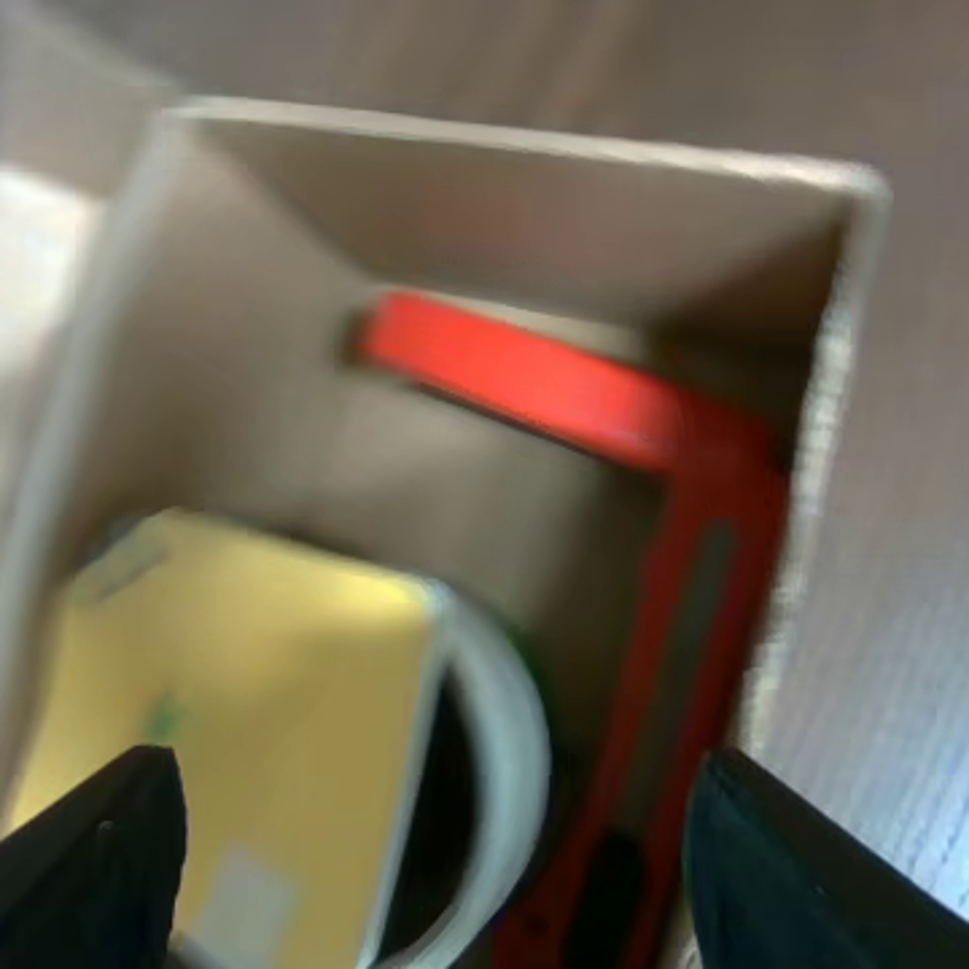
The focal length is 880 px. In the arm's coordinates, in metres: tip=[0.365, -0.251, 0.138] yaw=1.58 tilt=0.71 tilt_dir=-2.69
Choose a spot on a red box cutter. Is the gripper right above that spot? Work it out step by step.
Red box cutter: at (585, 919)
Spot straight below the gripper: (597, 711)
Error right in the picture ≈ -0.004 m
Error up in the picture ≈ -0.048 m
Picture right, in the arm's axes = (cos(yaw), sin(yaw)) = (cos(1.58), sin(1.58)) = (-0.009, 1.000)
Picture up, in the arm's axes = (-sin(yaw), cos(yaw)) = (-1.000, -0.009)
Move = error right × picture right + error up × picture up = -0.004 × (-0.009, 1.000) + (-0.048) × (-1.000, -0.009) = (0.048, -0.004) m
Target = tip + move = (0.365, -0.251) + (0.048, -0.004) = (0.413, -0.255) m
Distance to move = √(0.048² + (-0.004)²) = 0.048 m
Lined up (within 0.02 m)? 0.048 ≥ 0.02, so no
